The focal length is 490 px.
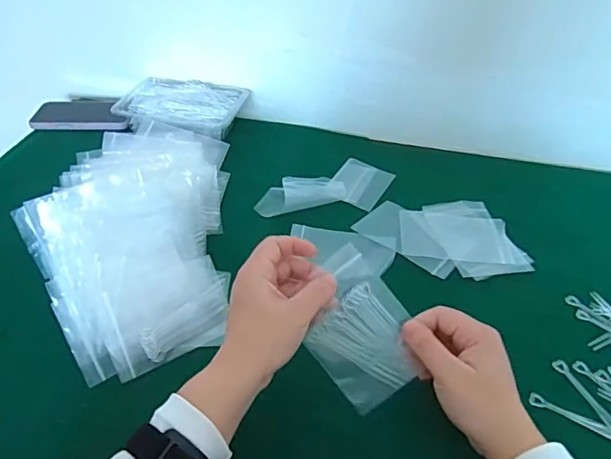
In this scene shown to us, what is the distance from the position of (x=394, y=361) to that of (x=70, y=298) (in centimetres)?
28.5

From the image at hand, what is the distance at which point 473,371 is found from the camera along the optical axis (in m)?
0.364

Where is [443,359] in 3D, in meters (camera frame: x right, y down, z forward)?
(0.102, 0.096, 0.374)

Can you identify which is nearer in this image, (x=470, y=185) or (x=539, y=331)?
(x=539, y=331)

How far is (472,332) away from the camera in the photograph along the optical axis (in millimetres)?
380

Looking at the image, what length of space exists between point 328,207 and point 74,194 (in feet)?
0.966

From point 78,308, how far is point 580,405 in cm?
43.9

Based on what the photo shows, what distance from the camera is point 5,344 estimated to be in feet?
2.103

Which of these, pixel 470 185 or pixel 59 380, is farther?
pixel 470 185

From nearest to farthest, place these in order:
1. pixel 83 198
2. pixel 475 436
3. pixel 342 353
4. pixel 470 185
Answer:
pixel 475 436 < pixel 342 353 < pixel 83 198 < pixel 470 185

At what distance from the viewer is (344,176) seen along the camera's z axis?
2.163 ft

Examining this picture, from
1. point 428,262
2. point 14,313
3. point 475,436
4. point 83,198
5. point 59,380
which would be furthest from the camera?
point 59,380

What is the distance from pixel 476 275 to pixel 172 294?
0.316 metres

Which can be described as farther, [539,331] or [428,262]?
[428,262]

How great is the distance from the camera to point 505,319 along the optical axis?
0.493 metres

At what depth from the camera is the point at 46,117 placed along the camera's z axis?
73.1 cm

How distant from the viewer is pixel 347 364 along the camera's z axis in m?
0.402

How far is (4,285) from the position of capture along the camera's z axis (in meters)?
0.618

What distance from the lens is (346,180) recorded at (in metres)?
0.654

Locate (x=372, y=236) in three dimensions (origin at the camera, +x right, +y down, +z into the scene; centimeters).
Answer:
(7.7, 0.8, 57.5)

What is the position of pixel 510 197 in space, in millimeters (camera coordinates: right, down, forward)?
(373, -59, 931)

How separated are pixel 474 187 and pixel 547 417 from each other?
1.957 feet
